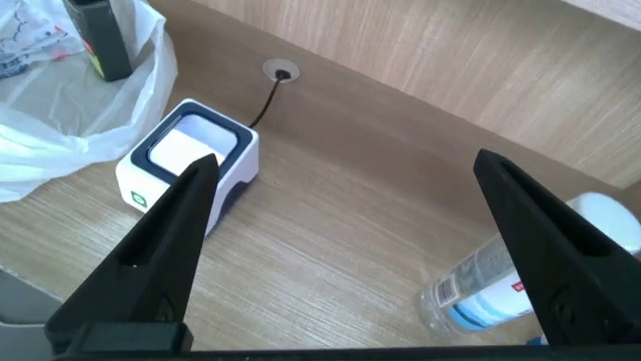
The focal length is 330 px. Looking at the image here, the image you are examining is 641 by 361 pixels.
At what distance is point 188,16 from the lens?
550 millimetres

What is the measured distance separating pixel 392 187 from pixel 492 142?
0.704 feet

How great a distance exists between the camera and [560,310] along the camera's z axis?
78mm

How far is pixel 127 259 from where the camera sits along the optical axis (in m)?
0.077

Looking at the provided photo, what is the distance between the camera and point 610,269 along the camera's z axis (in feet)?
0.228

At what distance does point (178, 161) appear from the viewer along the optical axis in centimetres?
30.7

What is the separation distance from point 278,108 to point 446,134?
10.05 inches

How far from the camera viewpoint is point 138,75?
427 mm

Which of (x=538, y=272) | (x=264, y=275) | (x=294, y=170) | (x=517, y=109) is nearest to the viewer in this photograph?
(x=538, y=272)

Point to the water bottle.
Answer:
[481, 291]

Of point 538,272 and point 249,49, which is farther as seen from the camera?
point 249,49

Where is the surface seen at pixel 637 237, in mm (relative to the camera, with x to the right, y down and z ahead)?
(174, 31, 177)

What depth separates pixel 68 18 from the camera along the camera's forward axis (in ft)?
1.404

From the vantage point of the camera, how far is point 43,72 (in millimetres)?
412

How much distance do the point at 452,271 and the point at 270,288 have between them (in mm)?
166

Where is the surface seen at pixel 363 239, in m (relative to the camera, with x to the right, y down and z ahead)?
(0.050, 0.066, 0.366)

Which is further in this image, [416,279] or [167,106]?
[167,106]

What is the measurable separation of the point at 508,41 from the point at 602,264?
45.6 centimetres
